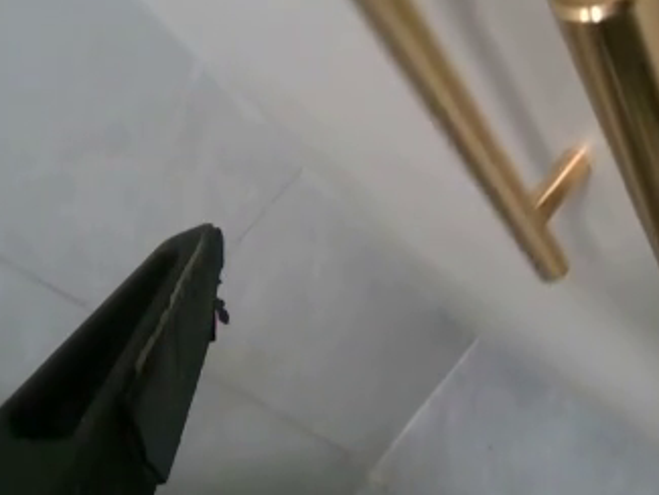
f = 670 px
I'm trying to figure out if the spot at <45, 256> or the spot at <418, 420> is closer to the camera. Which? The spot at <45, 256>
Need the farther of the spot at <240, 451> and the spot at <165, 130> from the camera. The spot at <240, 451>
Distance of the spot at <185, 479> from camera < 150 centimetres? Yes
camera to the spot at <574, 469> distance pls
Roughly is fine. Say it as you would aloud. Sixty-eight centimetres
Tell me if the spot at <337, 376> is nearer to the camera than 30 centimetres. No
distance from the spot at <165, 130> to the spot at <574, 469>? Roughly is fine. Say it as you would aloud. Fifty-three centimetres
How far apart are the spot at <240, 451> and the spot at <45, 256> in real space, point to point? Roughly is fine. Say it as you would aloud. Twenty-nine centimetres
